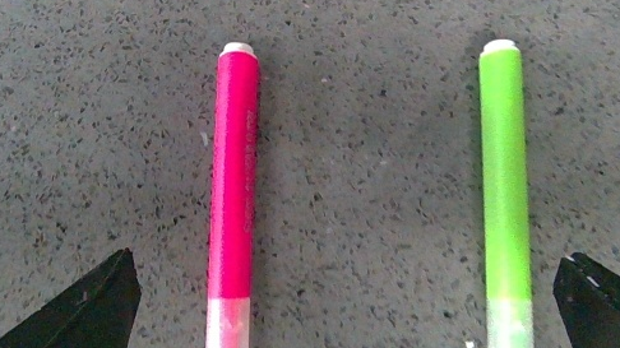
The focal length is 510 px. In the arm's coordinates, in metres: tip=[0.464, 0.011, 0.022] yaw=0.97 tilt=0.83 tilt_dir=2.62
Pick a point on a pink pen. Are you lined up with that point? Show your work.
Pink pen: pixel (237, 69)
Going straight down, the gripper lands at: (335, 285)
Gap right in the picture ≈ -0.037 m
Gap up in the picture ≈ 0.078 m
Picture right, in the arm's axes = (cos(yaw), sin(yaw)) = (cos(0.97), sin(0.97)) = (0.565, 0.825)
Picture up, in the arm's axes = (-sin(yaw), cos(yaw)) = (-0.825, 0.565)
Move = gap right * picture right + gap up * picture up = -0.037 * (0.565, 0.825) + 0.078 * (-0.825, 0.565) = (-0.085, 0.014) m
Target = tip + move = (0.464, 0.011) + (-0.085, 0.014) = (0.379, 0.025) m
Distance to move = sqrt((-0.085)^2 + 0.014^2) = 0.086 m
Lined up (within 0.02 m)? 0.086 >= 0.02, so no
